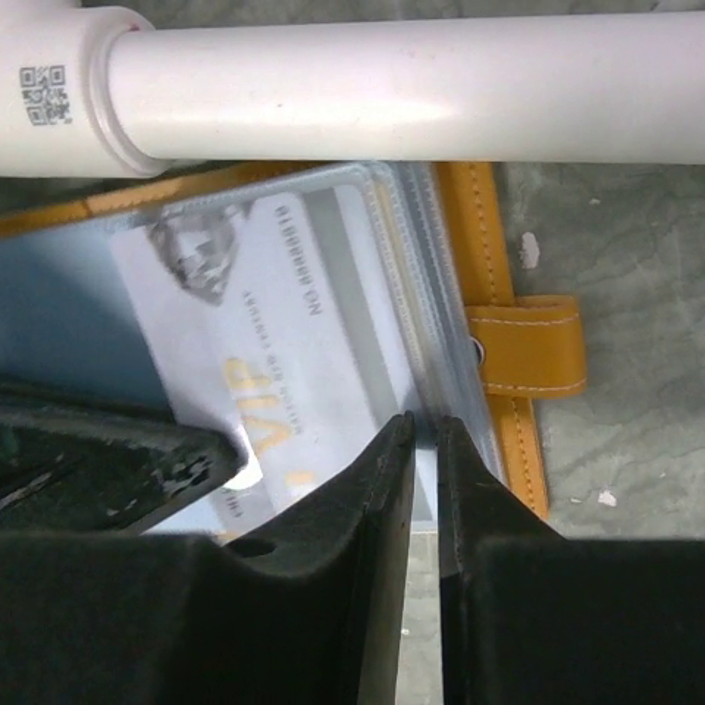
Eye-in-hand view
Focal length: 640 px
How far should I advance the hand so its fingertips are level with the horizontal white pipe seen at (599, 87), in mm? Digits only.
20
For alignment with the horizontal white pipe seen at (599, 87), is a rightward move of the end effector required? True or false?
true
